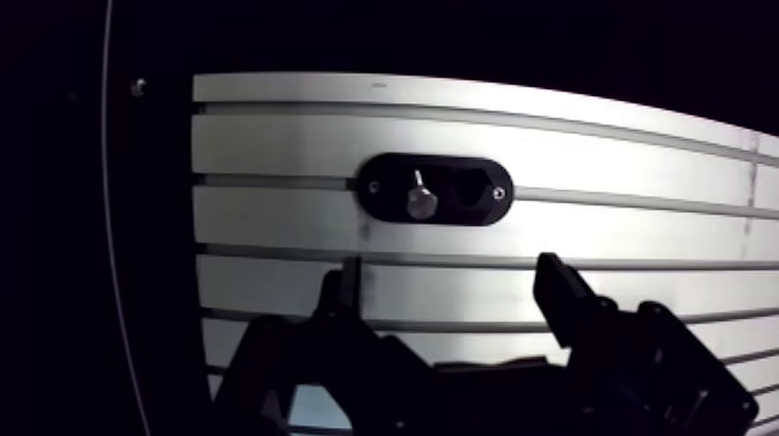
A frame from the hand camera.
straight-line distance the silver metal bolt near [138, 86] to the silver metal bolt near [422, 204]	222 millimetres.
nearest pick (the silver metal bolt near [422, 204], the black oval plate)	The silver metal bolt.
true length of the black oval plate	104 millimetres.
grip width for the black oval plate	43 millimetres.
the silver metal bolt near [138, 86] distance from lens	284 millimetres.
